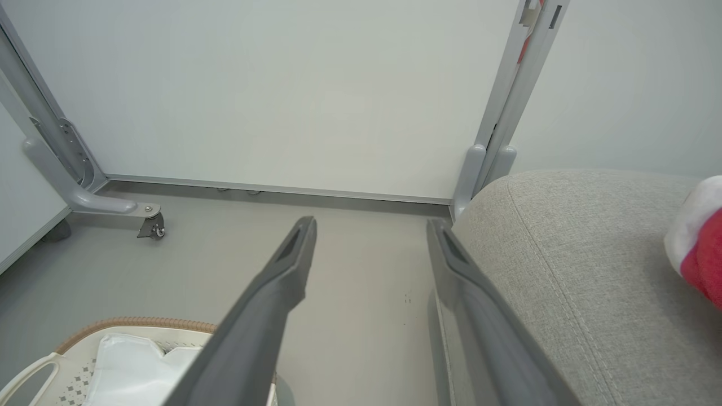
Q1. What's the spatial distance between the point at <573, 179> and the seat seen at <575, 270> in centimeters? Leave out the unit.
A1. 13.9

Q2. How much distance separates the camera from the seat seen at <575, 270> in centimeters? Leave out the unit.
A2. 23.5

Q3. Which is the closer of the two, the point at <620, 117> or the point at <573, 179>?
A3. point at <573, 179>

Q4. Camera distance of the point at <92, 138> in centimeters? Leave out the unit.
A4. 65.2

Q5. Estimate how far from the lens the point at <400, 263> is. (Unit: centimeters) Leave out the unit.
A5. 63.9

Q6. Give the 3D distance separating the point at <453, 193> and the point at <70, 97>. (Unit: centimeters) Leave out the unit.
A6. 91.0

